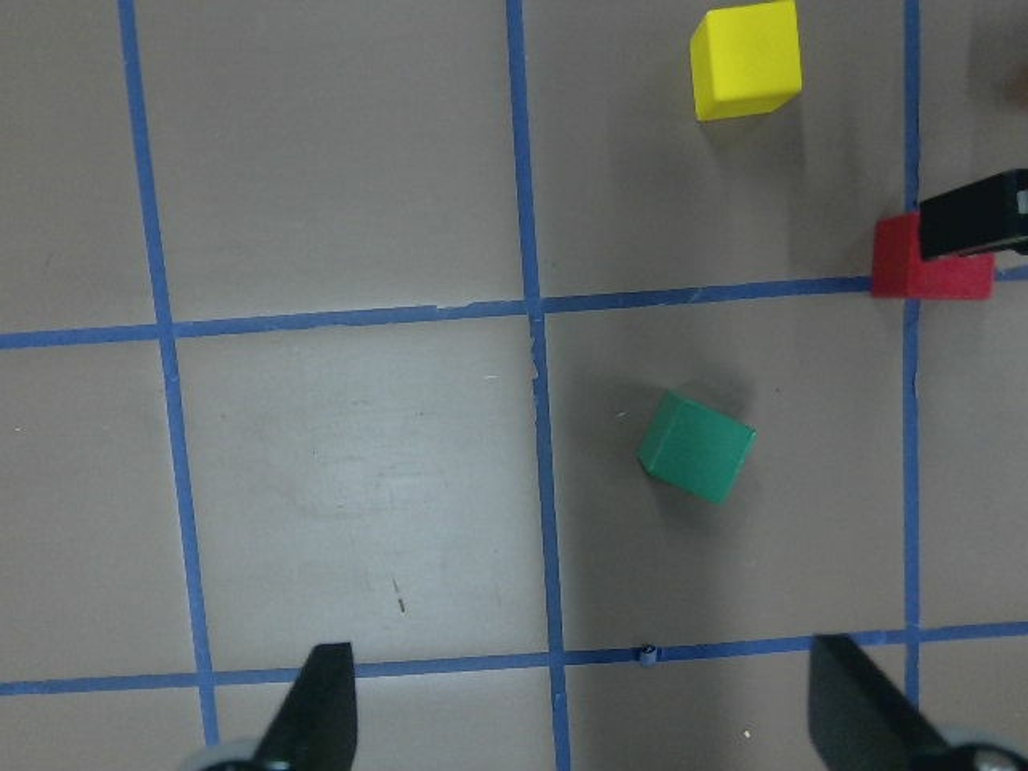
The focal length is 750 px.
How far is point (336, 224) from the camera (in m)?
0.464
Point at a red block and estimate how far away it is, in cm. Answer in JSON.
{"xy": [901, 273], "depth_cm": 43.5}
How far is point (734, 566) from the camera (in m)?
0.502
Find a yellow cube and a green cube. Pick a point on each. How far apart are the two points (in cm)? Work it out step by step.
Yellow cube: at (744, 48), depth ≈ 40.8 cm
Green cube: at (694, 448), depth ≈ 44.1 cm
Offset across the image ≈ 22.1 cm
Depth offset = 44.1 − 40.8 = 3.3 cm
Straight-line distance = √(offset across the image² + depth offset²) = √(22.1² + 3.3²) = 22.3 cm
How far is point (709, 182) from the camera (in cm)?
45.9
